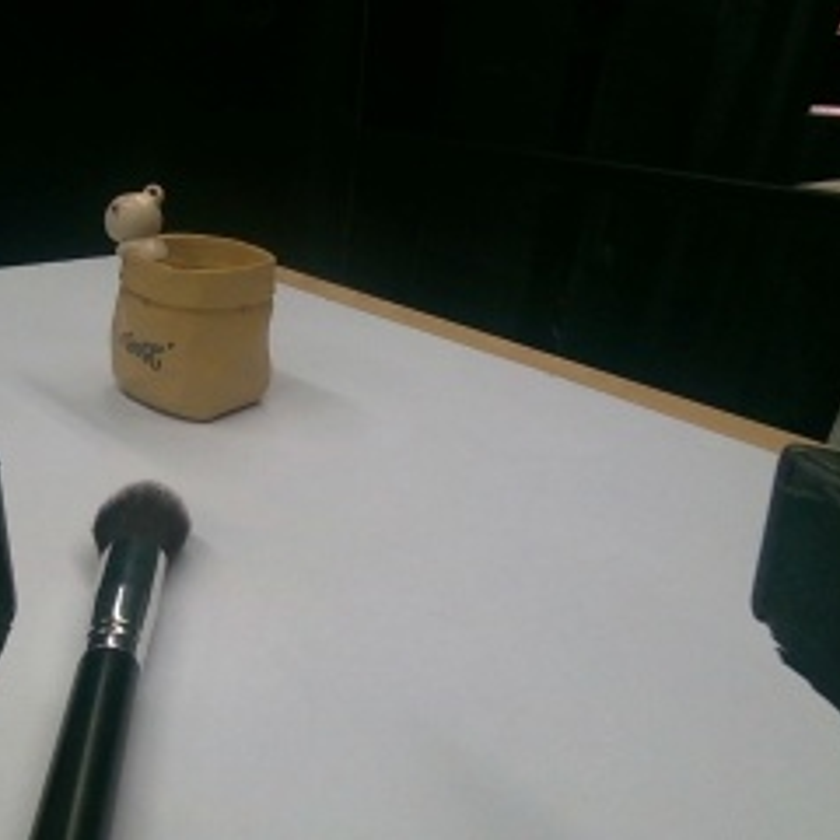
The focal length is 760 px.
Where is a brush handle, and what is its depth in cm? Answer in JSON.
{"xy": [78, 806], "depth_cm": 16.1}
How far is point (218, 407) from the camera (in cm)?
37.8
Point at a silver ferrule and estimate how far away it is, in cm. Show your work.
Pixel: (134, 565)
Edge pixels: (99, 593), (154, 604)
Size in pixels = √((154 - 99)² + (604 - 593)²) = 56 px
True size ≈ 1.6 cm
Depth = focal length · true size / size in pixels = 760 · 1.6 / 56 = 21.7 cm
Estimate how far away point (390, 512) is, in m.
0.314
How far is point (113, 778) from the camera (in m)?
0.171
